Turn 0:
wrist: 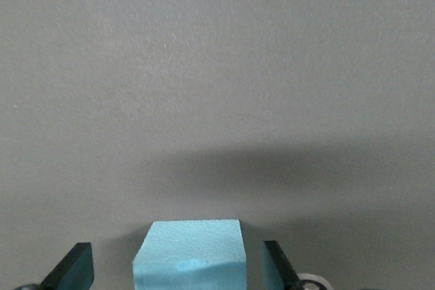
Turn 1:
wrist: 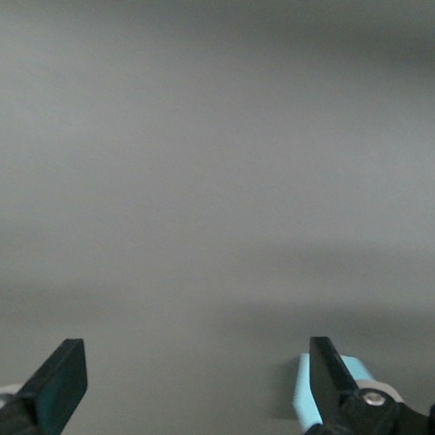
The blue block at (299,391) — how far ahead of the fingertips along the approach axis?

~24.3 cm

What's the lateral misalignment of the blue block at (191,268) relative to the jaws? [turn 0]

right 0.8 cm

